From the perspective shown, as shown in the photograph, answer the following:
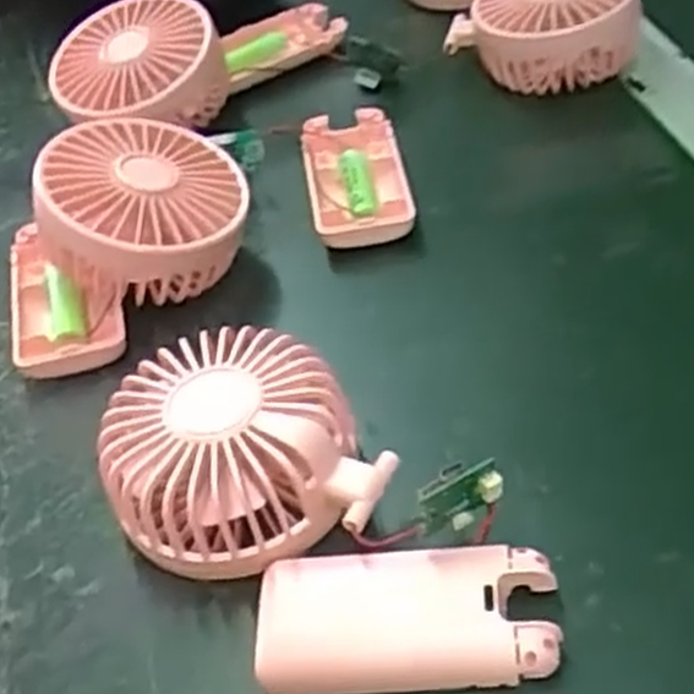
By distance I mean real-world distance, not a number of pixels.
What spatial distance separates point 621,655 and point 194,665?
139 mm

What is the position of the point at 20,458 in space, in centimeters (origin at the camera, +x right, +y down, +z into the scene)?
(-12.9, 4.4, 40.0)

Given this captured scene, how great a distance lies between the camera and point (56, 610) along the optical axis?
13.73 inches

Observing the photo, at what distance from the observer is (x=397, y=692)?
308 mm

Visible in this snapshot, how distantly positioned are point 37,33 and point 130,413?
0.37 m

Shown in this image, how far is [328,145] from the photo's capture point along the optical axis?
0.49 m

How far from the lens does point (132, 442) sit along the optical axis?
0.34 metres

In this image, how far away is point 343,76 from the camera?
21.82 inches

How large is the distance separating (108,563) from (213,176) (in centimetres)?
17.4

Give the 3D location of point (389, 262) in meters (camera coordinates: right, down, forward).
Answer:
(0.020, -0.039, 0.451)

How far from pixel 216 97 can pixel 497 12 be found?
160 millimetres

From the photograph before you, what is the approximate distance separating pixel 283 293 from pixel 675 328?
173 millimetres

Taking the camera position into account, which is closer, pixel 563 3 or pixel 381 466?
pixel 381 466

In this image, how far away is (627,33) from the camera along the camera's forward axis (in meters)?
0.51

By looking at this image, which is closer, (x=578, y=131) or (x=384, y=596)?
(x=384, y=596)

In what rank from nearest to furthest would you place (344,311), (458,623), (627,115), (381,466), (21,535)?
(458,623) < (381,466) < (21,535) < (344,311) < (627,115)

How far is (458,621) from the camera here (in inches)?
12.05

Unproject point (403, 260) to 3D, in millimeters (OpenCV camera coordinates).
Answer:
(26, -40, 449)

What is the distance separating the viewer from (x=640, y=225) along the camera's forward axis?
0.43m

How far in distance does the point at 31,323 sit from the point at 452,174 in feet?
0.69

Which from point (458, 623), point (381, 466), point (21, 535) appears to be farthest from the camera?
point (21, 535)

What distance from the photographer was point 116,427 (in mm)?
344

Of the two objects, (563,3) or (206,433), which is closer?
(206,433)
